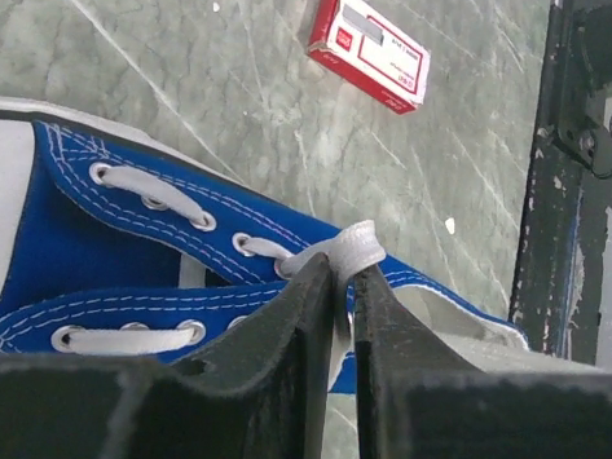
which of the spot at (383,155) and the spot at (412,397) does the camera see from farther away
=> the spot at (383,155)
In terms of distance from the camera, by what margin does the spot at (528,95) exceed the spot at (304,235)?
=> approx. 184 mm
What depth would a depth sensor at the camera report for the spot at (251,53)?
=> approx. 257 mm
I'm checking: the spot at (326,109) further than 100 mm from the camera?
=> yep
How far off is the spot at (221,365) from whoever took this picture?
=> approx. 81 mm
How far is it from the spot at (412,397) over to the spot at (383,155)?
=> approx. 277 mm
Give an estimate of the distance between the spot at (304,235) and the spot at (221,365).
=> approx. 131 mm
